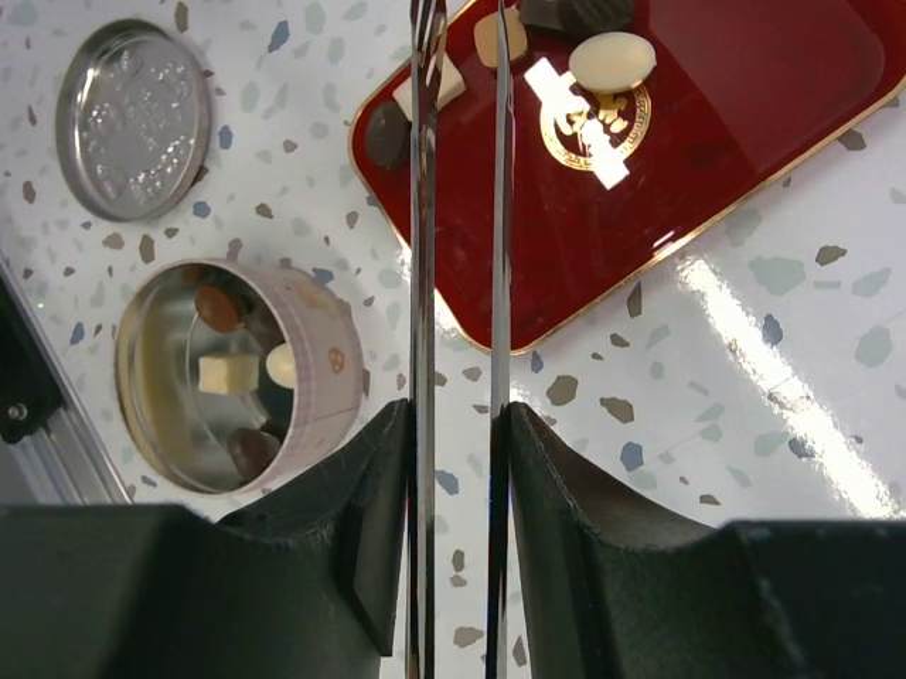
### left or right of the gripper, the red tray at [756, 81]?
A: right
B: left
A

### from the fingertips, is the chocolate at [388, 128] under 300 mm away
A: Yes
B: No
A

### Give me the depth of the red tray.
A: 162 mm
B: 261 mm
B

